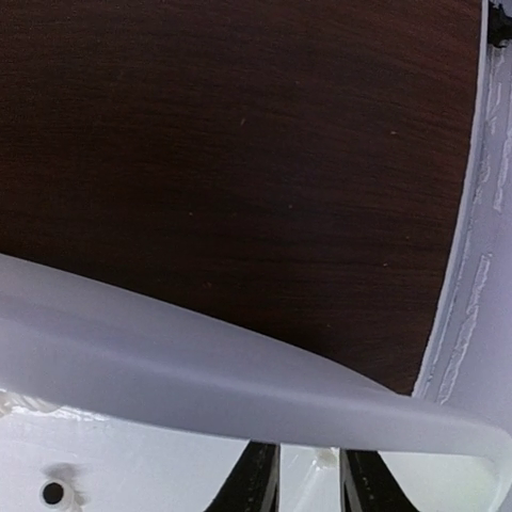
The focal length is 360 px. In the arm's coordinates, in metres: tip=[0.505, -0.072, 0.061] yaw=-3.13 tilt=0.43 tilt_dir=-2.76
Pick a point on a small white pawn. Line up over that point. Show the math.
Small white pawn: pixel (5, 404)
Where the gripper would land: (262, 368)
Offset right in the picture ≈ -0.102 m
Offset up in the picture ≈ 0.001 m
Picture right, in the arm's axes = (cos(yaw), sin(yaw)) = (cos(-3.13), sin(-3.13)) = (-1.000, -0.012)
Picture up, in the arm's axes = (-sin(yaw), cos(yaw)) = (0.012, -1.000)
Move = offset right × picture right + offset up × picture up = -0.102 × (-1.000, -0.012) + 0.001 × (0.012, -1.000) = (0.102, 0.000) m
Target = tip + move = (0.505, -0.072) + (0.102, 0.000) = (0.607, -0.072) m
Distance to move = √(0.102² + 0.000²) = 0.102 m
Lined up before the move (within 0.02 m)? 0.102 ≥ 0.02, so no
